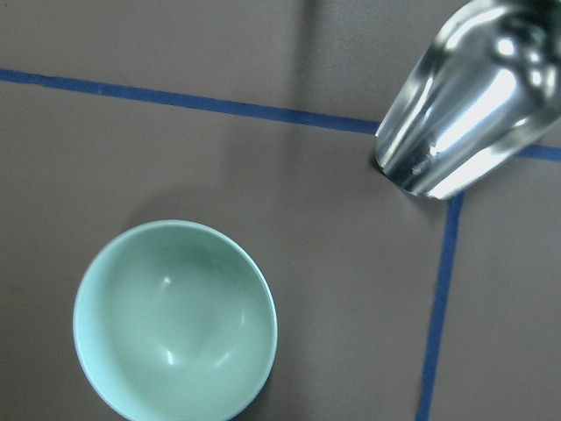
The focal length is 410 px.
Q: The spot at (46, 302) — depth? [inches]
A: Around 13.1 in.
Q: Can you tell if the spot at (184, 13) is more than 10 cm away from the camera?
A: Yes.
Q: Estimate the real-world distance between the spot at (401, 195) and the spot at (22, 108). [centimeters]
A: Around 31.4 cm.
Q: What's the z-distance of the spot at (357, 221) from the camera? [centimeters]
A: Around 31.2 cm.
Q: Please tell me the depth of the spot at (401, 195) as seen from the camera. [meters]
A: Around 0.309 m.
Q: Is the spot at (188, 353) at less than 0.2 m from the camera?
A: No.
